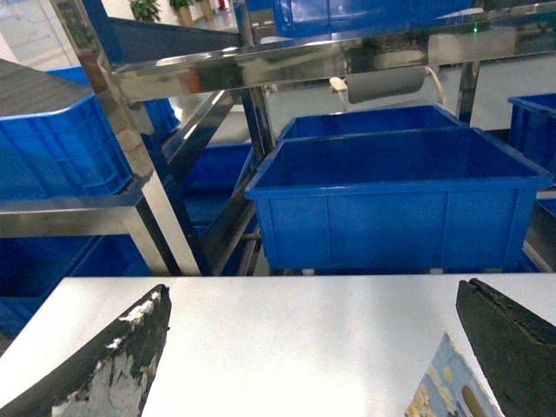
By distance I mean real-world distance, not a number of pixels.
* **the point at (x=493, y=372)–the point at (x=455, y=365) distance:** 23 cm
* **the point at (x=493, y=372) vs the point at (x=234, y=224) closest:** the point at (x=493, y=372)
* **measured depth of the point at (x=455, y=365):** 29 cm
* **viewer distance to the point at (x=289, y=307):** 54 cm
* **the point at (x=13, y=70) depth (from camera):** 73 cm
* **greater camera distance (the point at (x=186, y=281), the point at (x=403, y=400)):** the point at (x=186, y=281)
